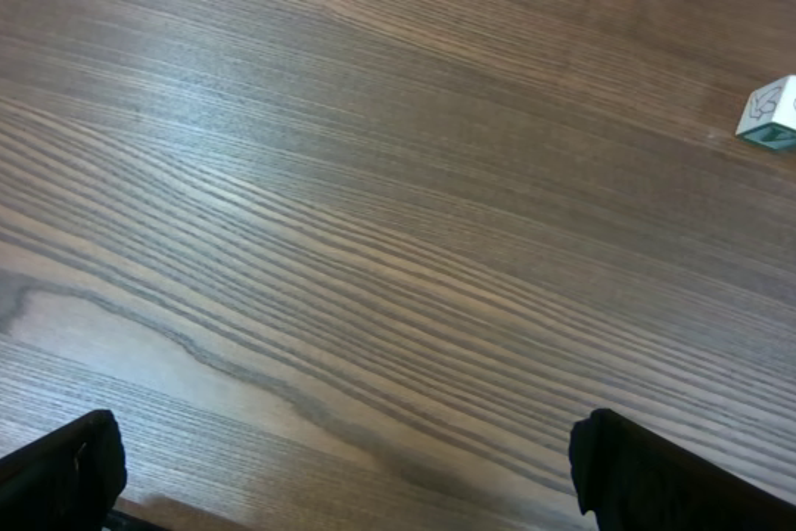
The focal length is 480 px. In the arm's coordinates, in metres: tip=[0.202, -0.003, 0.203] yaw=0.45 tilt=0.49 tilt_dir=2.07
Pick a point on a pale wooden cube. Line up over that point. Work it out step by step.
Pale wooden cube: at (784, 112)
Going straight down, the gripper lands at: (363, 330)
Offset right in the image ~ 0.246 m
Offset up in the image ~ 0.133 m
Image right, in the arm's axes = (cos(yaw), sin(yaw)) = (cos(0.45), sin(0.45)) = (0.900, 0.435)
Image up, in the arm's axes = (-sin(yaw), cos(yaw)) = (-0.435, 0.900)
Move = offset right * image right + offset up * image up = 0.246 * (0.900, 0.435) + 0.133 * (-0.435, 0.900) = (0.164, 0.227) m
Target = tip + move = (0.202, -0.003) + (0.164, 0.227) = (0.366, 0.224) m
Distance to move = sqrt(0.164**2 + 0.227**2) = 0.280 m
Lined up already (within 0.02 m)? 0.280 >= 0.02, so no
